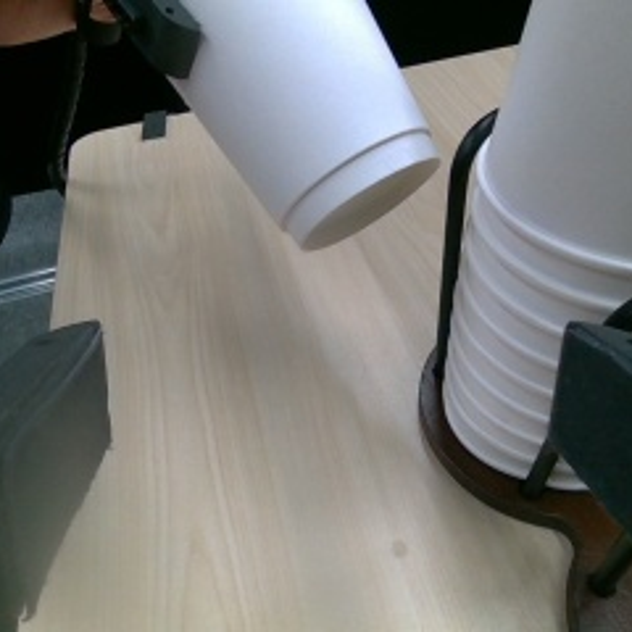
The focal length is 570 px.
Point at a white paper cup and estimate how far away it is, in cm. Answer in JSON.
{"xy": [296, 93], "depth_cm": 18.5}
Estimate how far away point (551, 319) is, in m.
0.166
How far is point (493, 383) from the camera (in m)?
0.201
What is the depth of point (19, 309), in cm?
127.6
